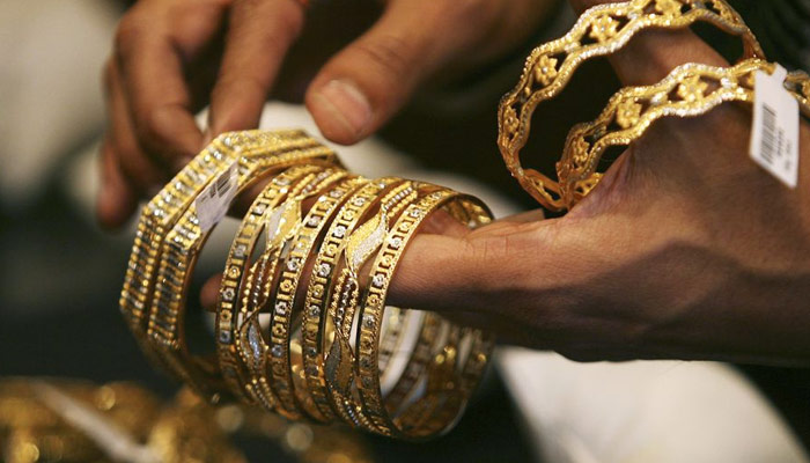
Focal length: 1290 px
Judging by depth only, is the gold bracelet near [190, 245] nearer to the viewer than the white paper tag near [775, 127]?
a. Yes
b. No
b
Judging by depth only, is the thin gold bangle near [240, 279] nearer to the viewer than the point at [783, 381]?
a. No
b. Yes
b
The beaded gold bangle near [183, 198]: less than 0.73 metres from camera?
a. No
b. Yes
b
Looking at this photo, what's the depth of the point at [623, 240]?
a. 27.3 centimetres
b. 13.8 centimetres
a
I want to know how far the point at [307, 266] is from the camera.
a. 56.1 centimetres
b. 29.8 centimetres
b
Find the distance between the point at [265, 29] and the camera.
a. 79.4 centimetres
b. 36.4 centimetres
b
